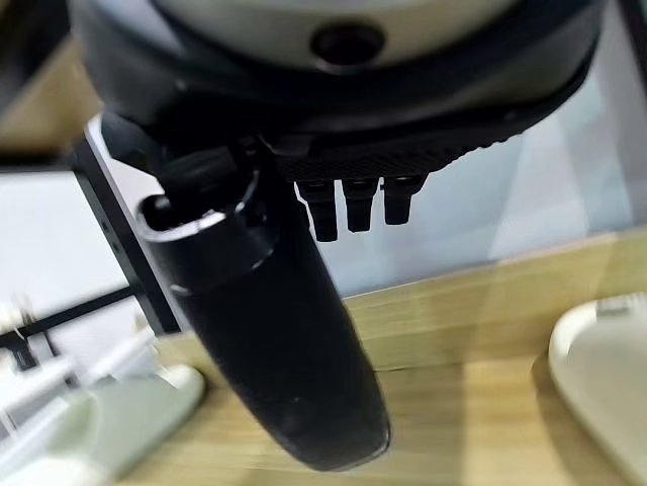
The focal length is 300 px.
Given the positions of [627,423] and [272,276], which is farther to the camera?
[627,423]

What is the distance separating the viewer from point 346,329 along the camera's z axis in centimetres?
7.5

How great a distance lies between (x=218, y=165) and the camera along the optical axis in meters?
0.057

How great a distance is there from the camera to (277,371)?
70 mm

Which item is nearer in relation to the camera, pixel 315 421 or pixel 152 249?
pixel 152 249

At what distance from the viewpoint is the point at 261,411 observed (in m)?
0.076

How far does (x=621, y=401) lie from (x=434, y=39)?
0.692 ft

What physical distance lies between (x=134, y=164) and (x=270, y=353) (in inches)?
1.92

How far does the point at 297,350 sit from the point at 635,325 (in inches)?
8.63

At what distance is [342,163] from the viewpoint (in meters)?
0.066

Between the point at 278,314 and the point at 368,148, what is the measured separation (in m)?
0.039

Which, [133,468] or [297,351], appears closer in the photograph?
[297,351]

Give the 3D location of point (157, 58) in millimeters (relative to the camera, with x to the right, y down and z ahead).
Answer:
(-23, -27, 43)

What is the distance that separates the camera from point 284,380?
7.1 cm

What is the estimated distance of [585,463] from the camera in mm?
145

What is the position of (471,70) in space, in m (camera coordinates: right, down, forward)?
(0.022, -0.027, 0.045)

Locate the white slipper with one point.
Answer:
[607,376]

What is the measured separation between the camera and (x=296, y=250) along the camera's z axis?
0.212 feet
